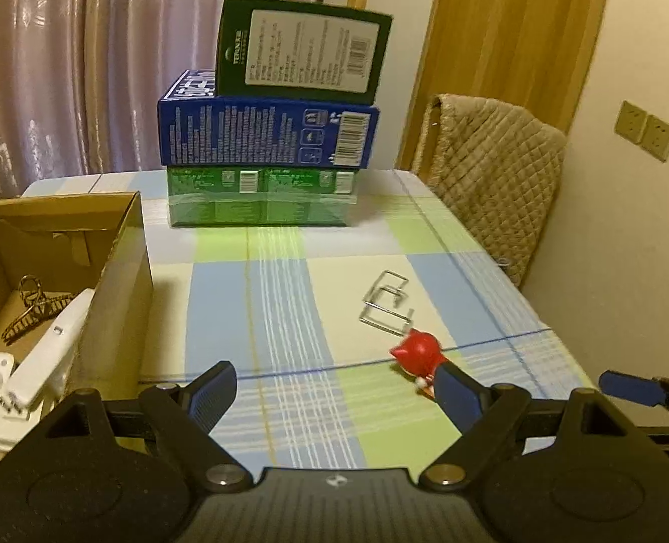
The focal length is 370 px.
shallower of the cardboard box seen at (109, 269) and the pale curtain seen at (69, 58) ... The cardboard box.
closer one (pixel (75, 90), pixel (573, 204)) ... Pixel (573, 204).
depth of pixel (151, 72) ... 1164 millimeters.
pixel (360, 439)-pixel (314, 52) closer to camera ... Pixel (360, 439).
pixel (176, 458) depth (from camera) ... 65 millimeters.
